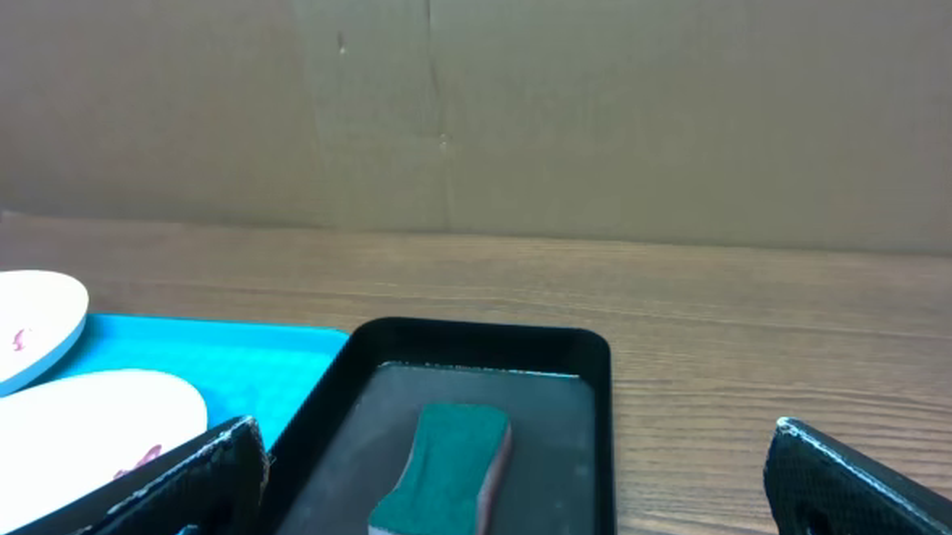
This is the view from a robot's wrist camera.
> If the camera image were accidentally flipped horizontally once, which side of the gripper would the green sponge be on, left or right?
right
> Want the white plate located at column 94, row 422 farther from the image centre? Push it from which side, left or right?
right
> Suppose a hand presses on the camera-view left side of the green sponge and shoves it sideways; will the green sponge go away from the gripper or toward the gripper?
toward the gripper
